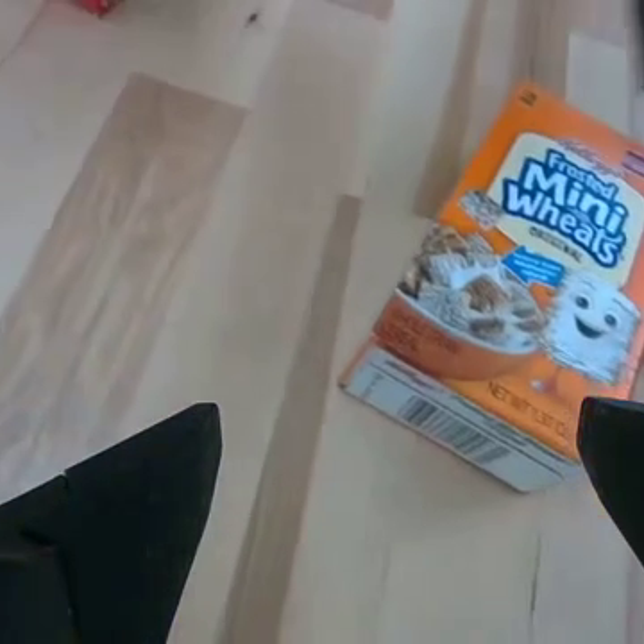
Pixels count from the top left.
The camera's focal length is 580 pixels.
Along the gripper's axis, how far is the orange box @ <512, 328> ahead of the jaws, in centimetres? 5.4 cm
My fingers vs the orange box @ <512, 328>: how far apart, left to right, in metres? 0.036 m to the right
